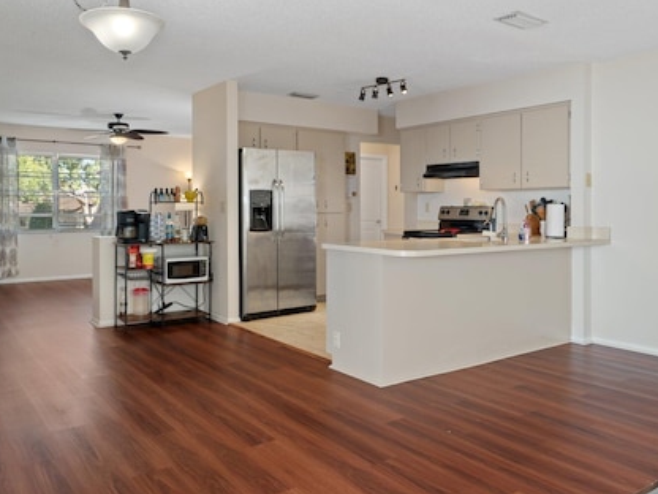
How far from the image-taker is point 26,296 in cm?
820

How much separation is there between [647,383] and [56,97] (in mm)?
7065

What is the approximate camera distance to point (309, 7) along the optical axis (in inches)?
149

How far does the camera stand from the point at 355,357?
420 centimetres

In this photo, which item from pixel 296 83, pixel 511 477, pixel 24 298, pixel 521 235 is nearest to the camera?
pixel 511 477

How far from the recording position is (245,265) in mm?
6366

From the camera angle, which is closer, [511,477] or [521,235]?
[511,477]

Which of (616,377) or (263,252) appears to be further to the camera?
(263,252)

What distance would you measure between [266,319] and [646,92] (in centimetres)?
437

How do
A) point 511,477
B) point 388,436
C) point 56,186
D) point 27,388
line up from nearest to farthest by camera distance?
point 511,477 < point 388,436 < point 27,388 < point 56,186

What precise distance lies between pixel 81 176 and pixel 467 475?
30.9ft

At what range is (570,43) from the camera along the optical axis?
4558 millimetres

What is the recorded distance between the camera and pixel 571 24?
4092 millimetres

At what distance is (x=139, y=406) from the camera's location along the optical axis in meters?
3.63

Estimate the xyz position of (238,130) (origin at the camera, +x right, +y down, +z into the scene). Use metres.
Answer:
(-1.05, -1.35, 6.55)

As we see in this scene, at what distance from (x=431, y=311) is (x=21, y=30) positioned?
3.81 meters

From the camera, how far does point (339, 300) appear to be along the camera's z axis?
4.38m

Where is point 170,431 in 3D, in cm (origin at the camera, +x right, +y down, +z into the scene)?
(-88, 102, 321)

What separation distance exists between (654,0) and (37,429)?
4.57m

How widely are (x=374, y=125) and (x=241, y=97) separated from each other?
2.05m

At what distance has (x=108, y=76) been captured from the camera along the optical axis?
591 cm

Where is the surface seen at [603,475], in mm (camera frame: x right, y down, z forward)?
(1267, 1053, 2634)

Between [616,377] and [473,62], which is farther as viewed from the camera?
[473,62]
